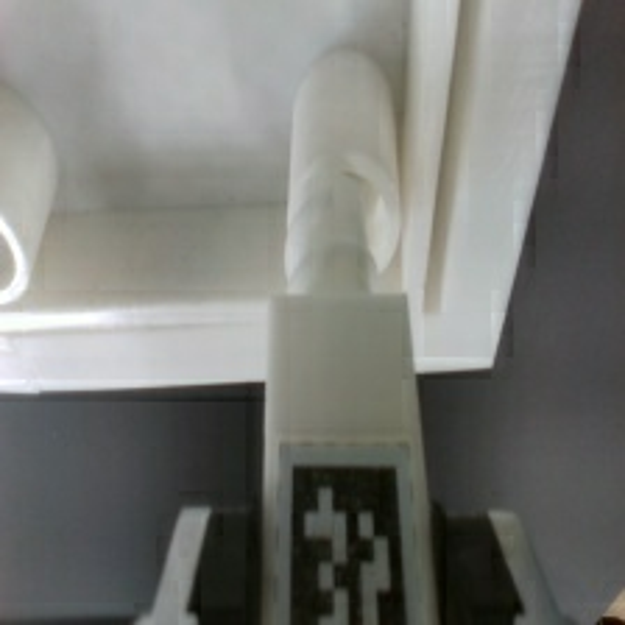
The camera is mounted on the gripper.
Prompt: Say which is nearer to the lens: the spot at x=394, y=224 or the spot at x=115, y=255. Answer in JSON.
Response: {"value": "spot at x=394, y=224"}

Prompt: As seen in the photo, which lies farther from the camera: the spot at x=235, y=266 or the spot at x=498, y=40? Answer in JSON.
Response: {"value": "spot at x=235, y=266"}

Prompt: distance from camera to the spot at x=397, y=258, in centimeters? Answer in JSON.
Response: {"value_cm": 14.2}

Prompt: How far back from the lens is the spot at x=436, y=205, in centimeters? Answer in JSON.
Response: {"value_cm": 13.7}

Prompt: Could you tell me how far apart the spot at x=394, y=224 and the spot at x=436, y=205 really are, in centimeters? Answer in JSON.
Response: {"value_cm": 1.9}

